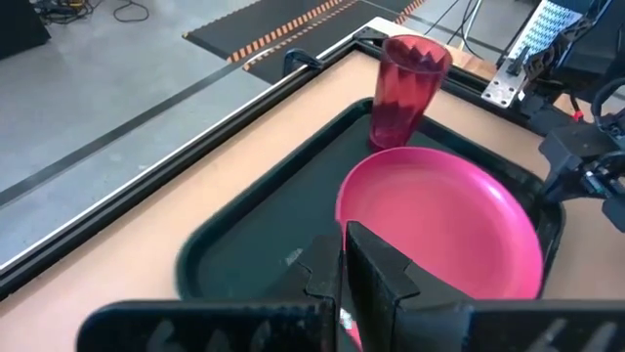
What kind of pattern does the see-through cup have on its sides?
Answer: Faceted, diamond-like shapes
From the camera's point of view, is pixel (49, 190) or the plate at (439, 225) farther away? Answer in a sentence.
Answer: As for the plate at (439, 225) and pixel (49, 190), the farther away is pixel (49, 190).
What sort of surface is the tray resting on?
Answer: It rests on a light tan tabletop with a black edge.
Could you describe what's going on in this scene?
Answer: A robot gripper reaches over a dark tray holding a bright pink plate and a red cup. The tray sits on a tan table with a black edge, and another piece of robotic equipment is at the right. Beyond the table there is a grey floor with some dark mats and cables.
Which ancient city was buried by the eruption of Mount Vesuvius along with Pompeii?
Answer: Herculaneum
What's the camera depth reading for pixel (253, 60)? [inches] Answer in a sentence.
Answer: In camera coordinates, pixel (253, 60) has a depth of 81.2 inches.
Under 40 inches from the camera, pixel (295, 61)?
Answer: Yes
